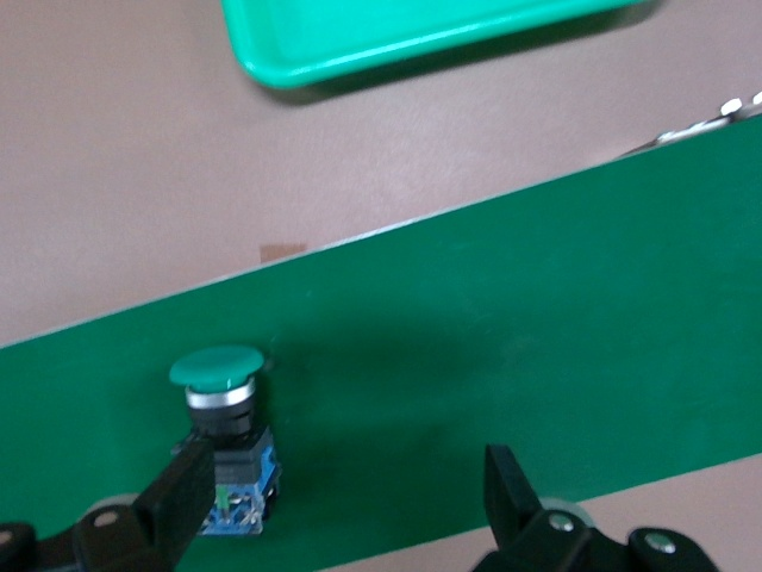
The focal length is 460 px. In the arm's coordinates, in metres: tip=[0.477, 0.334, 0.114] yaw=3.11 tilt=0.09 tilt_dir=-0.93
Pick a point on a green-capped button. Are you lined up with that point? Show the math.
Green-capped button: pixel (220, 368)
Spot straight below the gripper: (366, 411)
Error right in the image ≈ -0.059 m
Error up in the image ≈ 0.025 m
Image right, in the arm's axes = (cos(yaw), sin(yaw)) = (cos(3.11), sin(3.11)) = (-1.000, 0.032)
Image up, in the arm's axes = (-sin(yaw), cos(yaw)) = (-0.032, -1.000)
Move = error right * image right + error up * image up = -0.059 * (-1.000, 0.032) + 0.025 * (-0.032, -1.000) = (0.058, -0.027) m
Target = tip + move = (0.477, 0.334) + (0.058, -0.027) = (0.535, 0.307) m
Distance to move = sqrt(0.058^2 + (-0.027)^2) = 0.064 m
Lined up (within 0.02 m)? 0.064 >= 0.02, so no
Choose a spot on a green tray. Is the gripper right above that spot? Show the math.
Green tray: pixel (289, 42)
Spot straight below the gripper: (366, 411)
Error right in the image ≈ -0.047 m
Error up in the image ≈ 0.201 m
Image right, in the arm's axes = (cos(yaw), sin(yaw)) = (cos(3.11), sin(3.11)) = (-1.000, 0.032)
Image up, in the arm's axes = (-sin(yaw), cos(yaw)) = (-0.032, -1.000)
Move = error right * image right + error up * image up = -0.047 * (-1.000, 0.032) + 0.201 * (-0.032, -1.000) = (0.041, -0.203) m
Target = tip + move = (0.477, 0.334) + (0.041, -0.203) = (0.518, 0.131) m
Distance to move = sqrt(0.041^2 + (-0.203)^2) = 0.207 m
Lined up (within 0.02 m)? 0.207 >= 0.02, so no
